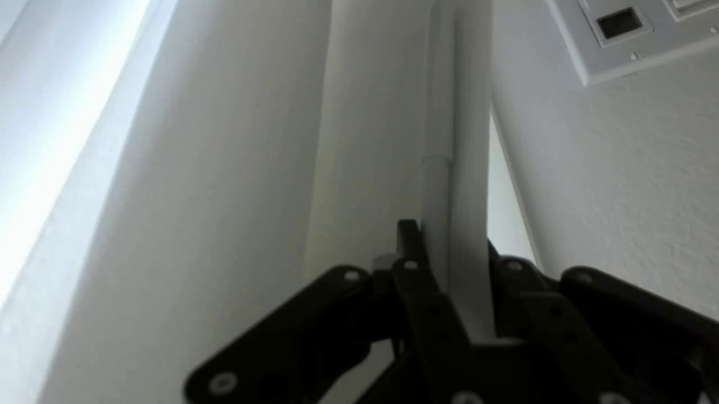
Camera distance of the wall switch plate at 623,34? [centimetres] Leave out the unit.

32

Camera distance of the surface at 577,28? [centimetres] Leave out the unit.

34

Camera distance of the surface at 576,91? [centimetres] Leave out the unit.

32

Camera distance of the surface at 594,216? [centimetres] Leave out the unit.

28

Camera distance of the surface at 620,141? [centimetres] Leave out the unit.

29

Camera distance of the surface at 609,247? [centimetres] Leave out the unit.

27

